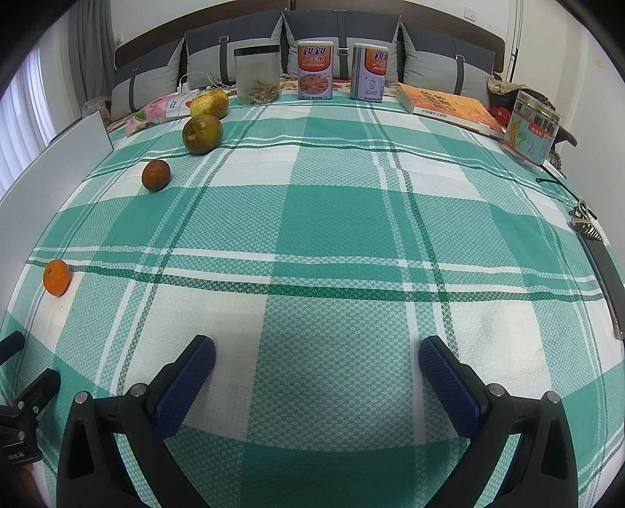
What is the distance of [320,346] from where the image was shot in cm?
11.0

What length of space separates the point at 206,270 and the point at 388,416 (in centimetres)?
12.6

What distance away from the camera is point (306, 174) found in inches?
7.63

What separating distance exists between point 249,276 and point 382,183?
13.2 cm

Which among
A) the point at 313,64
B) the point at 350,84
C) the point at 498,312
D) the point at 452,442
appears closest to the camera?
the point at 452,442

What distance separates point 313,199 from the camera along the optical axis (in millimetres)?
173

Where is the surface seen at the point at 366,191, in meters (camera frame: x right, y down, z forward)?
(0.040, -0.060, 0.180)

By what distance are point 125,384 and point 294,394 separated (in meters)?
0.095

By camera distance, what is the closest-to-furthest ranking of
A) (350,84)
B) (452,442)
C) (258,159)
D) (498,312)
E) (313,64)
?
1. (452,442)
2. (498,312)
3. (258,159)
4. (313,64)
5. (350,84)

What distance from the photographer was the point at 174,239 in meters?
0.150

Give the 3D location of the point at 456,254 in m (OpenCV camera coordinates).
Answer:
(0.095, -0.009, 0.142)

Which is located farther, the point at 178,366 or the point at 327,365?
the point at 327,365

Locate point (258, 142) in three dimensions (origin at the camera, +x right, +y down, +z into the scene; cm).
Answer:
(-6.4, -14.2, 23.9)

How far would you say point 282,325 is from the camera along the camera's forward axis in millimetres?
115

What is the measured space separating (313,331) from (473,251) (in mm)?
125

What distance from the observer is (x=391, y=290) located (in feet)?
0.416

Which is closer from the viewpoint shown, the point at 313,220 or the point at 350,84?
the point at 313,220

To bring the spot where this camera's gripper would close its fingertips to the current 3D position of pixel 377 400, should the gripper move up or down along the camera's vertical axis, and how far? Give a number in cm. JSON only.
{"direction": "down", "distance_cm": 2.2}

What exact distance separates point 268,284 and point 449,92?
4.370 feet

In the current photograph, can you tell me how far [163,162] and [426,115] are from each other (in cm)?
39.8

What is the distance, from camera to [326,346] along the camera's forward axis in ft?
0.360

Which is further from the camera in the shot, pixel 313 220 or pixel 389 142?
pixel 389 142

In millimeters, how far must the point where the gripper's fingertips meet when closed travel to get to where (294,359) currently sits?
27

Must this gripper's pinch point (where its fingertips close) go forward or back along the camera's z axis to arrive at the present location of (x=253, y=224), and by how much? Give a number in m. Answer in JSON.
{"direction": "forward", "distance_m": 0.028}

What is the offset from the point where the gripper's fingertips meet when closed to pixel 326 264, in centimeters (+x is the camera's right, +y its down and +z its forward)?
(0.5, -3.9, 0.9)

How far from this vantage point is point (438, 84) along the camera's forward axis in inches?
31.99

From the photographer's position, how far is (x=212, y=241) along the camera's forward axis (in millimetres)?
149
